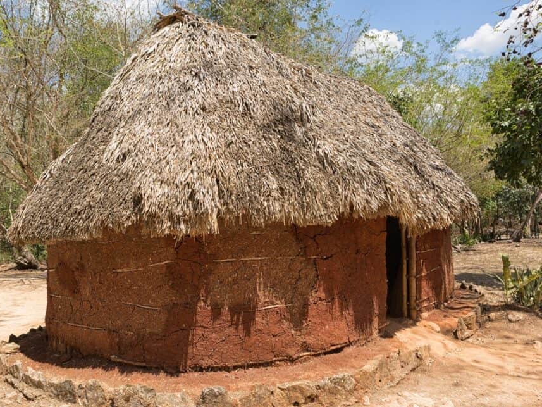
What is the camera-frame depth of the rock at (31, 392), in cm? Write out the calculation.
Opposite edges: (17, 384), (42, 397)
Actual size across the line of sight ≈ 29.3 cm
Size in the image = √((42 - 17)² + (397 - 384)²) = 28 px
Focal length ≈ 470 px
Distance = focal length · actual size / size in the image = 470 · 29.3 / 28 = 491.8 cm
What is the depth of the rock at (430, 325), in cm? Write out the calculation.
Opposite edges: (418, 321), (441, 331)
Actual size across the line of sight ≈ 35.2 cm
Size in the image = √((441 - 418)² + (331 - 321)²) = 25 px
Distance = focal length · actual size / size in the image = 470 · 35.2 / 25 = 661.8 cm
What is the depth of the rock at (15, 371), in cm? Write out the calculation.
Opposite edges: (18, 360), (17, 379)
Actual size across the line of sight ≈ 21.9 cm
Size in the image = √((18 - 17)² + (379 - 360)²) = 19 px
Distance = focal length · actual size / size in the image = 470 · 21.9 / 19 = 541.7 cm
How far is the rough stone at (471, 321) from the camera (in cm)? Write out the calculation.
Opposite edges: (460, 320), (479, 320)
Actual size across the line of sight ≈ 28.7 cm
Size in the image = 479 - 460 = 19 px
Distance = focal length · actual size / size in the image = 470 · 28.7 / 19 = 709.9 cm
